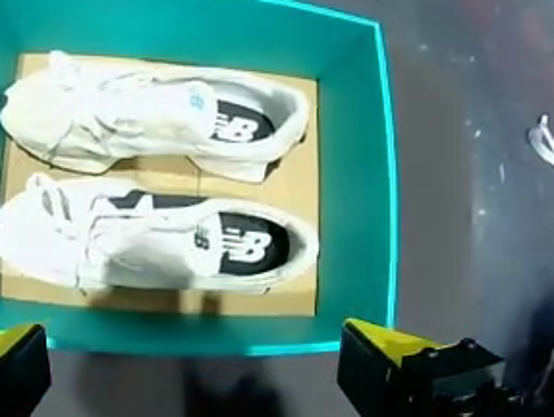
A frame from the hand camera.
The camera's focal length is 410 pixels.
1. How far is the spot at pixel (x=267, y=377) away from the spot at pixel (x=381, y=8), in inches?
~21.2 inches
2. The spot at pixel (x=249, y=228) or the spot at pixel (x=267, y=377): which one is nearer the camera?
the spot at pixel (x=249, y=228)
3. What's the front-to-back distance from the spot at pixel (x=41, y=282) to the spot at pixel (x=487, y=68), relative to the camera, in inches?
~11.7 inches
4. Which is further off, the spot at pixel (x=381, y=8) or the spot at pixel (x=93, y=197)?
the spot at pixel (x=381, y=8)
